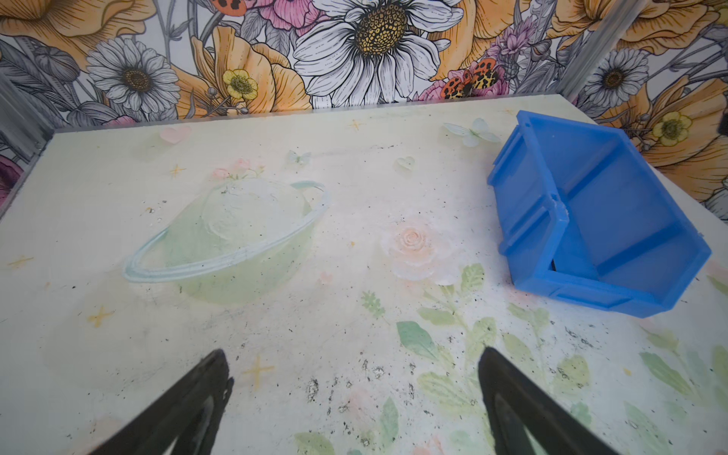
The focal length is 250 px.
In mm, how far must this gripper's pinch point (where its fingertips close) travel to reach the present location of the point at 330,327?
213

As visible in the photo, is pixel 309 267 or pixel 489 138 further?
pixel 489 138

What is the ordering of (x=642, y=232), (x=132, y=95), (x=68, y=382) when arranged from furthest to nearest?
(x=132, y=95) → (x=642, y=232) → (x=68, y=382)

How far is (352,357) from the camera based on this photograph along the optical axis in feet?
0.91

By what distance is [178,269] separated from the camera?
12.64 inches

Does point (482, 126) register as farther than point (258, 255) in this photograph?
Yes

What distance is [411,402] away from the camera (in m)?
0.26

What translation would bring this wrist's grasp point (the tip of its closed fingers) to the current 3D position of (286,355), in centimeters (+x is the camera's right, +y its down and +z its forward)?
(-7.5, 8.6, 18.1)

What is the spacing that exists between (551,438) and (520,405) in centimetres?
1.1

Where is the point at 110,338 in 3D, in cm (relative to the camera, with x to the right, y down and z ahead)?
(-26.1, 11.8, 27.2)

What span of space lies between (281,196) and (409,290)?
0.23 metres

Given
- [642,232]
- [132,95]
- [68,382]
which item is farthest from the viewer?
[132,95]

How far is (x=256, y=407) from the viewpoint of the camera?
247 mm

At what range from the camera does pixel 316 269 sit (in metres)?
0.34

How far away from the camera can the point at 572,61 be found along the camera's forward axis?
65.0cm

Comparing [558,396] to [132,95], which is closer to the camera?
[558,396]

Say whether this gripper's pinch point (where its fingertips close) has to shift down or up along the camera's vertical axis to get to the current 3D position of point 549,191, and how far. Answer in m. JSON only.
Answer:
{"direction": "up", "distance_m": 0.081}

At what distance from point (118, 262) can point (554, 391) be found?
0.53 m

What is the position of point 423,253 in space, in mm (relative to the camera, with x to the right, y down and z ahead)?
(95, 45, 361)

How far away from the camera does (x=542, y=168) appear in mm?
313

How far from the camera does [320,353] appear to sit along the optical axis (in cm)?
27.8

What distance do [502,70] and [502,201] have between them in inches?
15.68

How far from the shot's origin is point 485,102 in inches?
24.32

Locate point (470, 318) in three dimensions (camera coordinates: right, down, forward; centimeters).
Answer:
(14.0, 11.3, 31.3)

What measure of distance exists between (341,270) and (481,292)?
186mm

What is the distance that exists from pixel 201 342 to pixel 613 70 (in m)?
0.97

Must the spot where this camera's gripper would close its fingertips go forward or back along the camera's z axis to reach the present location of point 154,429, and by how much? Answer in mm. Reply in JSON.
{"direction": "back", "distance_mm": 32}
